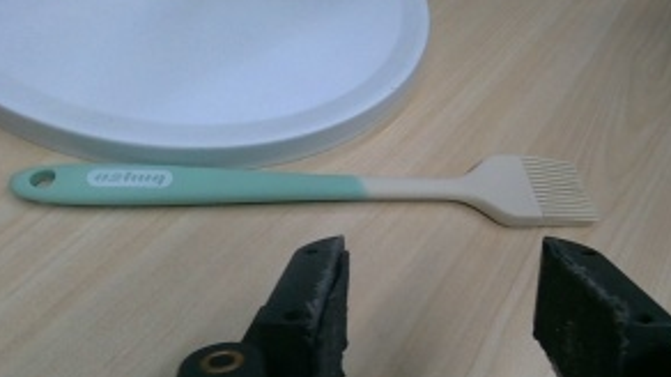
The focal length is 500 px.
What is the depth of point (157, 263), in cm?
15.3
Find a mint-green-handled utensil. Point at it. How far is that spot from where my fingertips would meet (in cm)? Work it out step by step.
Where the fingertips would meet: pixel (442, 279), depth: about 11.4 cm
Mint-green-handled utensil: pixel (522, 189), depth: about 19.6 cm
Ahead = object depth - fingertip depth = 19.6 - 11.4 = 8.2 cm
Right of the fingertips: about 3.8 cm
Down from the fingertips: about -3.0 cm
Distance = sqrt(ahead^2 + right^2 + down^2) = sqrt(8.2^2 + 3.8^2 + (-3.0)^2) = 9.5 cm
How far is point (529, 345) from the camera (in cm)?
17.0
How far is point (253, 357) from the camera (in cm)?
7.0
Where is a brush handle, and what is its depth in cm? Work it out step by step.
Position in the image: (79, 182)
Opposite edges: (10, 183), (361, 183)
Span in the image = 361 - 10 = 351 px
True span: about 10.8 cm
Depth = focal length * true span / span in the image = 500 * 10.8 / 351 = 15.4 cm
